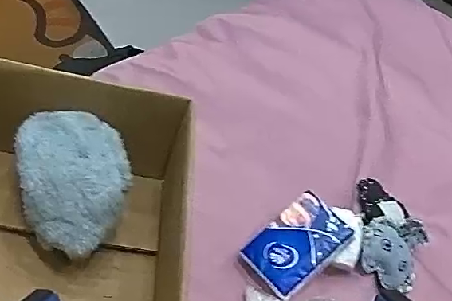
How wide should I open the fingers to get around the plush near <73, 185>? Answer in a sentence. That'd be about 7.5cm.
